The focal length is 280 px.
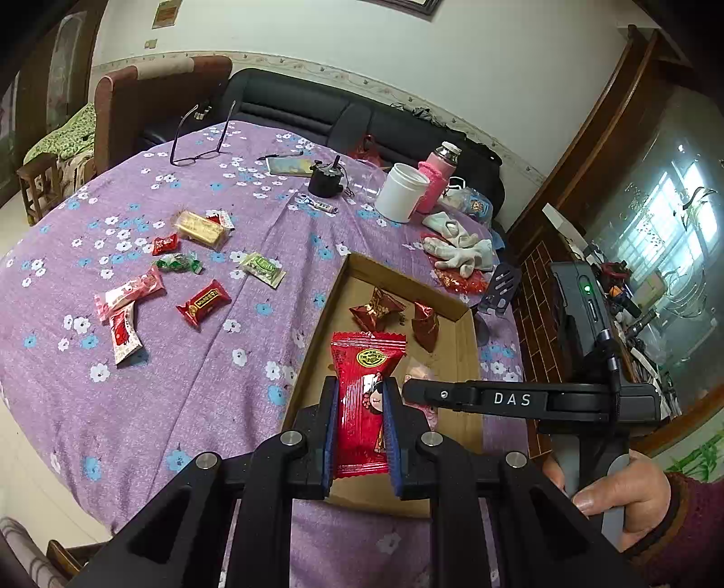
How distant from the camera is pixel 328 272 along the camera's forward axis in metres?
0.40

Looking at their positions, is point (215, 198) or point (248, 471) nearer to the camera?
point (248, 471)

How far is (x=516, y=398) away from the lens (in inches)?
4.85

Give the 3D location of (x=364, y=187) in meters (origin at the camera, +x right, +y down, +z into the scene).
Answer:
(0.014, -0.288, 0.601)

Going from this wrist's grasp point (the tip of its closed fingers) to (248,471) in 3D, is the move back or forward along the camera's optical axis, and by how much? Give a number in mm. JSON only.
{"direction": "back", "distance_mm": 69}

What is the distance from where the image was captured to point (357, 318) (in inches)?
13.59

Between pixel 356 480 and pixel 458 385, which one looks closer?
pixel 458 385

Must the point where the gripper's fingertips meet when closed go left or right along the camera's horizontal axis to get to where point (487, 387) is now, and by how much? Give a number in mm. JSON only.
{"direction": "right", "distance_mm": 72}

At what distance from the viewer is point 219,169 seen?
18.80 inches

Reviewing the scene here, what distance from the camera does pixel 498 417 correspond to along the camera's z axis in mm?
330

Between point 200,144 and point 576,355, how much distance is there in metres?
0.79

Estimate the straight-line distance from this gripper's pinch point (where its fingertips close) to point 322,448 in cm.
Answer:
5.4

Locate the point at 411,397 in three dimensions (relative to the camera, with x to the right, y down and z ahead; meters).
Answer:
(0.041, 0.066, 0.203)

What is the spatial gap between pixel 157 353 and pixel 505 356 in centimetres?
48.2

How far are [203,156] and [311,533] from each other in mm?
701

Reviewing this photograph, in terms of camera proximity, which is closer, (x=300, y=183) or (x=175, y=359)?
(x=175, y=359)

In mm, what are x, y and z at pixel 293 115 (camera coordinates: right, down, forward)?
(-373, -1148, 1295)

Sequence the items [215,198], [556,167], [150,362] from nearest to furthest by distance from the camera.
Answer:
[150,362] < [215,198] < [556,167]

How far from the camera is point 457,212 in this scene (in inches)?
28.69

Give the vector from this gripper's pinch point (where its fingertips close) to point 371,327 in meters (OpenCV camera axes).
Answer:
(0.017, -0.016, 0.212)

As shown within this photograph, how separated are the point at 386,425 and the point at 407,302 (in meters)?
0.33

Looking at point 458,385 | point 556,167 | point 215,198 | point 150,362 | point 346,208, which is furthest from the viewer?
point 556,167

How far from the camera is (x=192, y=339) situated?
0.26 metres

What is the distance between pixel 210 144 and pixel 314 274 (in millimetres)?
502

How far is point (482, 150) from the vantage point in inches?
53.70

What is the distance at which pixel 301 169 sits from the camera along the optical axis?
565 mm

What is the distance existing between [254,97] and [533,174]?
186.8 centimetres
